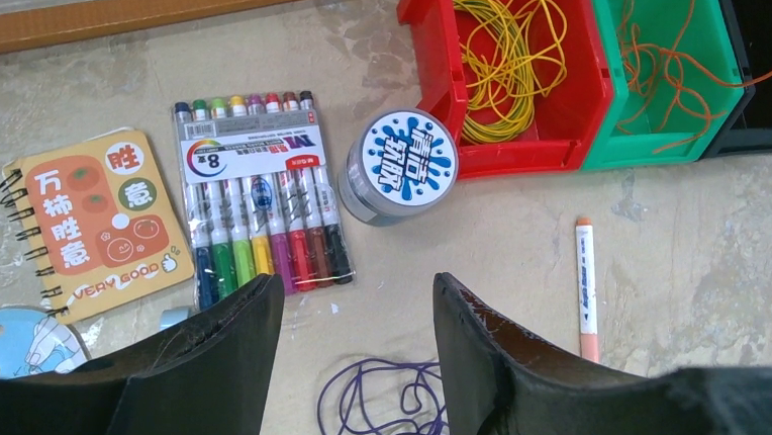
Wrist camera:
<question>For a narrow frame that holds only half the photo, right or left, which half should go in so the part of the red bin at 550,149 is excluded?
[A] right
[B] left</question>
<answer>[B]</answer>
<question>With pixel x increasing to the right, is the image centre's x minus the red bin at 550,149's x-coordinate negative or positive?
[A] positive
[B] negative</question>
<answer>[B]</answer>
<question>Which way should the gripper drift, right or left, to steer clear of the orange spiral notebook?
[A] left
[B] right</question>
<answer>[B]</answer>
<question>In the picture, is moving to the orange spiral notebook from the centre a move towards or away from the right edge?
[A] towards
[B] away from</question>
<answer>[B]</answer>
